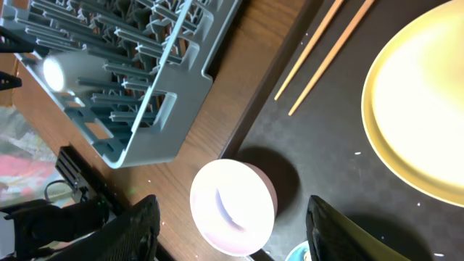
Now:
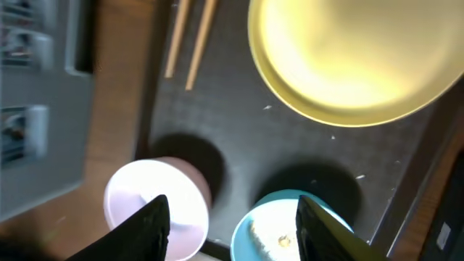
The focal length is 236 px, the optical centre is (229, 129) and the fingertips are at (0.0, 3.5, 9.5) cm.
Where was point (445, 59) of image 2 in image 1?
out of view
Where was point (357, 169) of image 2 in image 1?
[438, 246]
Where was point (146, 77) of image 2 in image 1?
[257, 93]
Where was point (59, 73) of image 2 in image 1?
[196, 74]
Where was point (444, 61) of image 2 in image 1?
out of view
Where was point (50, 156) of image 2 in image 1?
[165, 133]
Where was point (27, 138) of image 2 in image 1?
[158, 114]
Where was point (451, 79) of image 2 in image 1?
out of view
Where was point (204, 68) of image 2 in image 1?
[310, 100]
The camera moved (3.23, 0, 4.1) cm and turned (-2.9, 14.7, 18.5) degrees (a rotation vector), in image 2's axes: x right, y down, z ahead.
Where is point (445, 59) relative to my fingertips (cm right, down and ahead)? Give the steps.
Match in image 1: out of view, so can't triangulate
Depth ≈ 19.6 cm
Right of the camera ≈ 18.1 cm
Down from the camera ≈ -5.8 cm
Offset = (right, down, depth) − fingertips = (18.1, -5.8, 19.6) − (0.0, 3.5, 9.5) = (18.1, -9.3, 10.1) cm
If I closed now, would that point be between the fingertips? no
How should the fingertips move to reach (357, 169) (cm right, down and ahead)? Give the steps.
Match in image 1: (438, 246)
Lens distortion: small
Without the rotation = (438, 246) rotated by (2.9, -14.7, -18.5) degrees = (365, 163)
Shift in x = 365 − 357 = 8 px, too small to triangulate
Depth ≈ 23.7 cm
Right of the camera = (x − centre x) × depth ÷ focal length = (357 − 229) × 23.7 ÷ 236 = 12.9 cm
Down from the camera = (y − centre y) × depth ÷ focal length = (169 − 129) × 23.7 ÷ 236 = 4.0 cm
Offset = (right, down, depth) − fingertips = (12.9, 4.0, 23.7) − (0.0, 3.5, 9.5) = (12.9, 0.5, 14.2) cm
If I closed now, would that point be between the fingertips? no
